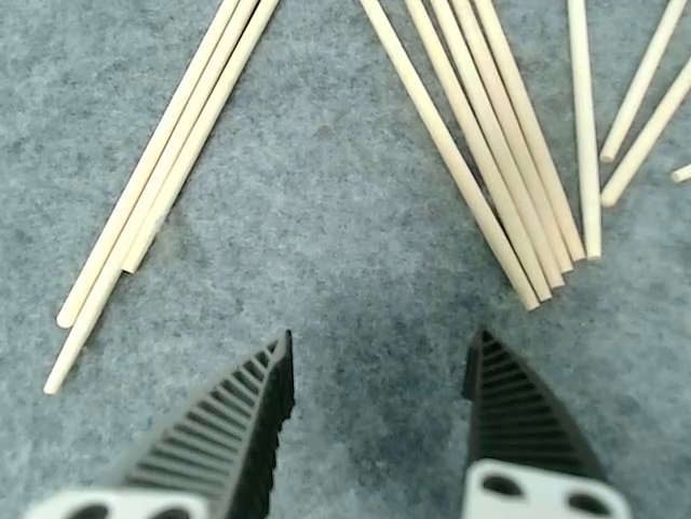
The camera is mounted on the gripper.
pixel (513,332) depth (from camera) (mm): 148
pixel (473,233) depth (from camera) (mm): 155
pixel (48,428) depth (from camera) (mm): 150
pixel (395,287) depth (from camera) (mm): 153
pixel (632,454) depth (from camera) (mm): 139
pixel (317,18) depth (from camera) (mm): 177
